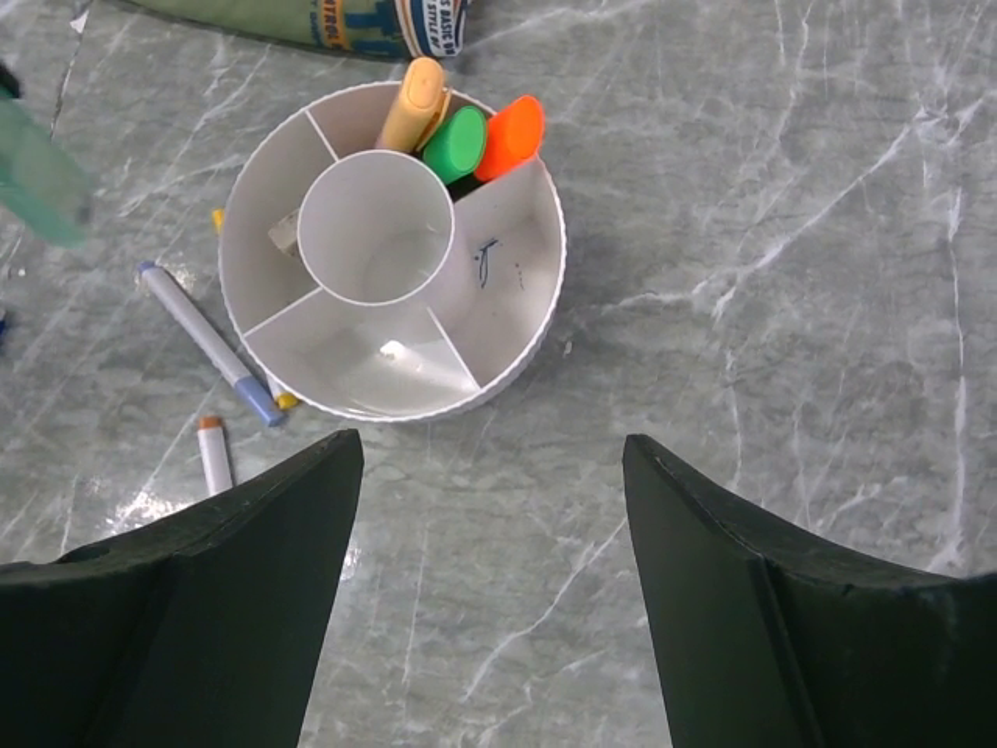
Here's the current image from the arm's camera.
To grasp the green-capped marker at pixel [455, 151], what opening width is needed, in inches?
1
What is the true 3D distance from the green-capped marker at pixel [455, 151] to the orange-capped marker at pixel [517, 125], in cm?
3
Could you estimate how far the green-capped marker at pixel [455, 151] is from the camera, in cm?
23
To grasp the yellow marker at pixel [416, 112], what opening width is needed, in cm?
2
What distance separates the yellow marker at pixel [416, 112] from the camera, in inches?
9
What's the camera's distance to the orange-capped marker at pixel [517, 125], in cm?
24
